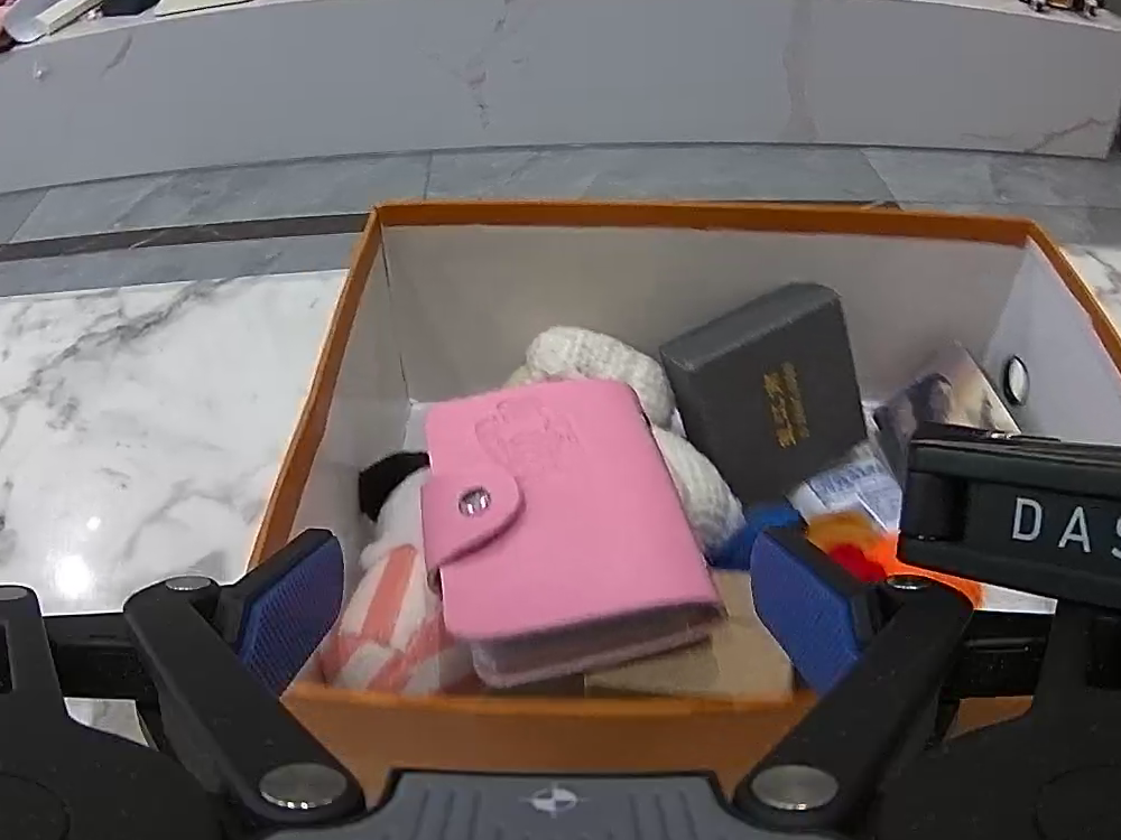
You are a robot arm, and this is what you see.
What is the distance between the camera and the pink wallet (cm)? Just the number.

22.6

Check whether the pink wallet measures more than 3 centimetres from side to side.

yep

